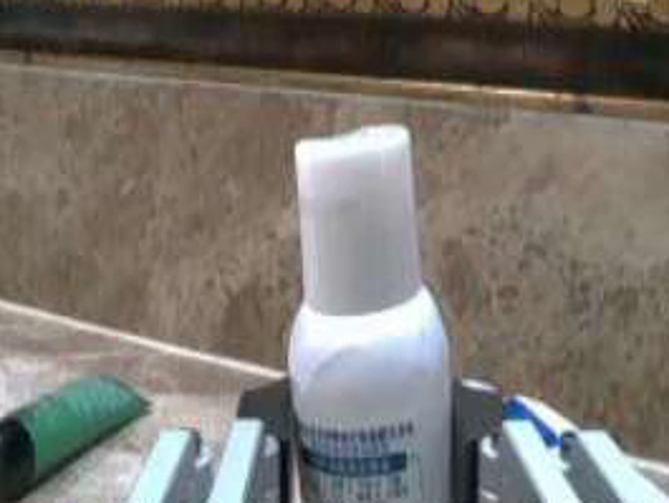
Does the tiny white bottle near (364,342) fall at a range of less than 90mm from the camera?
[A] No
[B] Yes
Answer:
[A] No
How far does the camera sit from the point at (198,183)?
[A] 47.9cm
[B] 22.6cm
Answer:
[A] 47.9cm
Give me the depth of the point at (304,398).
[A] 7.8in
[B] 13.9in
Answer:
[A] 7.8in
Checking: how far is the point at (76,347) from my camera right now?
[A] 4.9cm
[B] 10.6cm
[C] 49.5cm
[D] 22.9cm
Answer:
[C] 49.5cm
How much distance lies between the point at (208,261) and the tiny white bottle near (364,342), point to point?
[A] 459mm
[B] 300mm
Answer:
[B] 300mm
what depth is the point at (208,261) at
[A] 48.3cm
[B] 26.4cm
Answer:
[A] 48.3cm
